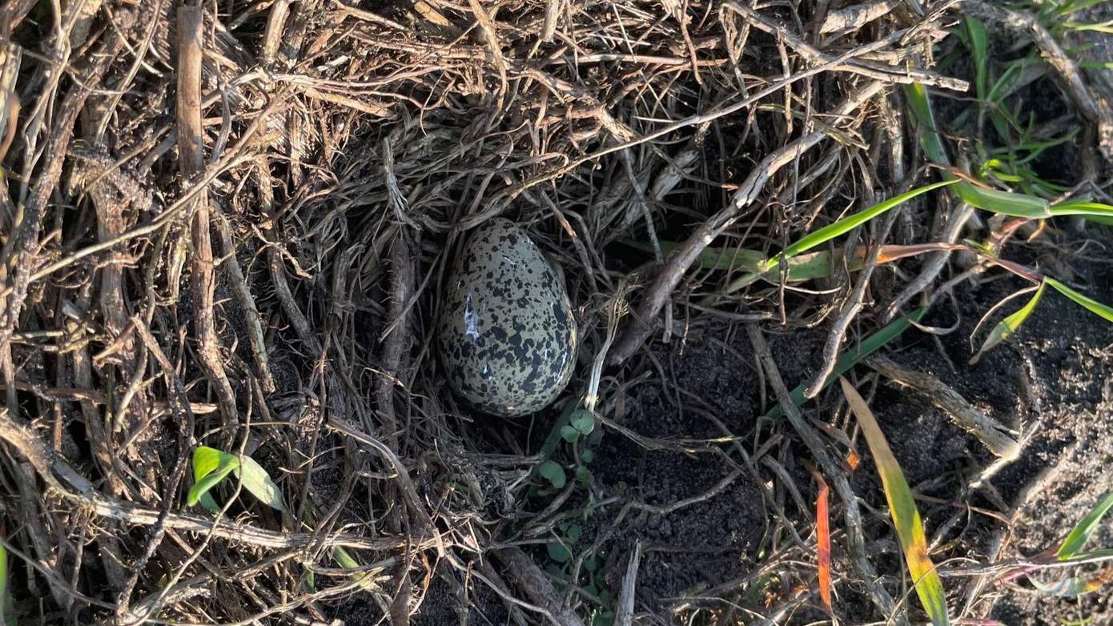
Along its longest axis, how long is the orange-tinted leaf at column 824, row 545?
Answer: ~3.1cm.
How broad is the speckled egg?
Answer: ~3.2cm.
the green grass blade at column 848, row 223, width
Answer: ~0.3cm.
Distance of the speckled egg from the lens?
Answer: ~23.1cm.
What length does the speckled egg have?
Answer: ~4.6cm.
